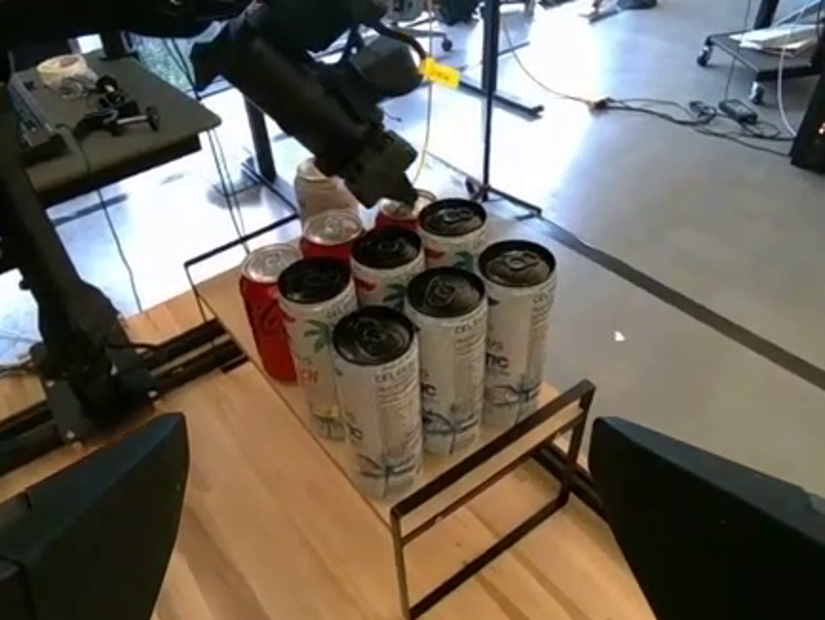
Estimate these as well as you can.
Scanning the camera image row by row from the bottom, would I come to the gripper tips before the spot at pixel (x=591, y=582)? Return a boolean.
False
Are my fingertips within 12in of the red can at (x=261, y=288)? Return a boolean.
False
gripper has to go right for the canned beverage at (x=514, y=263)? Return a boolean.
True
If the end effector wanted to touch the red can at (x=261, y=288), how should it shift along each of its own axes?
Left 3.3in, down 3.7in, forward 16.1in
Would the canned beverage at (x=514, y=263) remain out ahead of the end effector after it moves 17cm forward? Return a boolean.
True
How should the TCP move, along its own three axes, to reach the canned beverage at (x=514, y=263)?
Right 4.3in, down 2.1in, forward 13.2in
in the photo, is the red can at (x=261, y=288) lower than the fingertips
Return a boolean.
False
